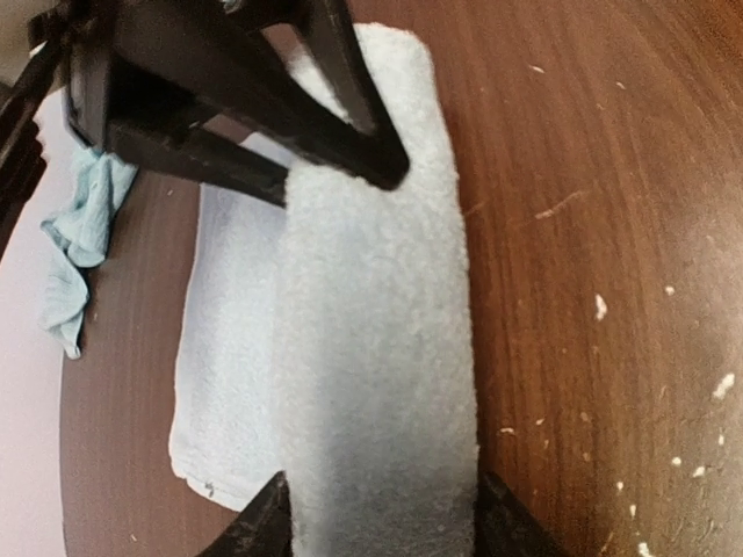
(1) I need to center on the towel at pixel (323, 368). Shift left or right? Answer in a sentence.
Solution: For alignment with the towel at pixel (323, 368), the direction of travel is left.
